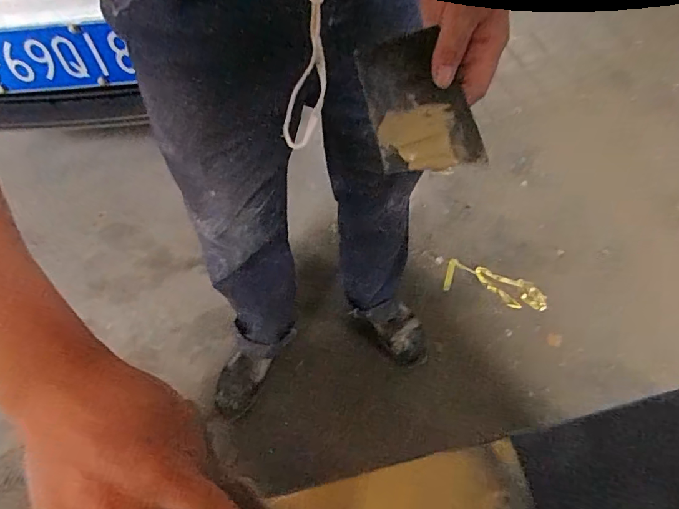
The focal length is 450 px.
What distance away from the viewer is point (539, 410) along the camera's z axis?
37.54 inches

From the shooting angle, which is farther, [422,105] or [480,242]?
[480,242]

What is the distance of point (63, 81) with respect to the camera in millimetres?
957

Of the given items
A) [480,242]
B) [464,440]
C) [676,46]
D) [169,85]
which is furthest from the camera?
[676,46]

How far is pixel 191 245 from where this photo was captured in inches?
48.81

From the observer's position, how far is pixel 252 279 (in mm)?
881

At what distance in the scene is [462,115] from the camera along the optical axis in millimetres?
340

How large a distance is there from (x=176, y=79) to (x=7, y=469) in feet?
3.28

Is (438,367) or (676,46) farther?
(676,46)

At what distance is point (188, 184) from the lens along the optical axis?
0.65 m

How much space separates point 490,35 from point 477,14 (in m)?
0.02

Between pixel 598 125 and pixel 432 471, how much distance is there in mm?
1901

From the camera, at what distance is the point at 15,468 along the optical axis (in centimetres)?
102.4

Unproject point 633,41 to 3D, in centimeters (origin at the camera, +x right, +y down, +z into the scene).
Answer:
(116.7, -84.6, 179.4)

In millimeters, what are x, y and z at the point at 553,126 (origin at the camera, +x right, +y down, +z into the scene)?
(882, -528, 1860)

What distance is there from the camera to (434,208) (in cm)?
124.4

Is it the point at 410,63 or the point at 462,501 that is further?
the point at 410,63

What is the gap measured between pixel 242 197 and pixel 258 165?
0.193 feet

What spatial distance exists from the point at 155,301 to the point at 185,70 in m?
0.74

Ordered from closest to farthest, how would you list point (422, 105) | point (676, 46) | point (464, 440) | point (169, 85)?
point (422, 105) → point (169, 85) → point (464, 440) → point (676, 46)

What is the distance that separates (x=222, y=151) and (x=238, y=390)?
541 mm

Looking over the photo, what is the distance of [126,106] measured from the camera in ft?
3.50

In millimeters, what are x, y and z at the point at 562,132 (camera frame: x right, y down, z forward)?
(910, -498, 1844)
